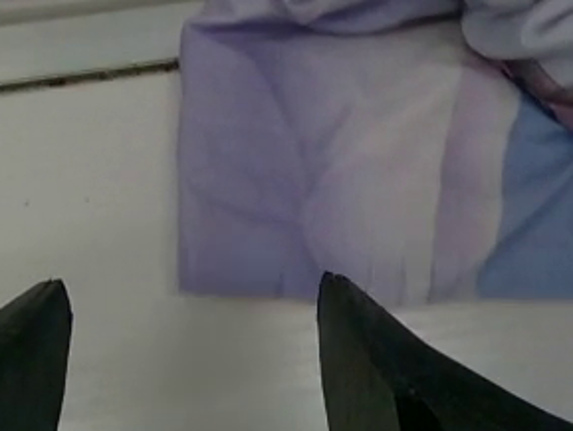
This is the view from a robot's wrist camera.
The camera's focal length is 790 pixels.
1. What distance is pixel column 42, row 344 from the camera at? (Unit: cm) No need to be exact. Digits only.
12
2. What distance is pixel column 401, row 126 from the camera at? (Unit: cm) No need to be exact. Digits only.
25
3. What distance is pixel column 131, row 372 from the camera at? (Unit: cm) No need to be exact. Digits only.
22
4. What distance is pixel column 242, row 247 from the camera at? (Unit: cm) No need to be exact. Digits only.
23
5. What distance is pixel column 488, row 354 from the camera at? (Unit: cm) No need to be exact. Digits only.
24
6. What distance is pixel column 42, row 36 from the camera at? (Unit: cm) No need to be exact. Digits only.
24
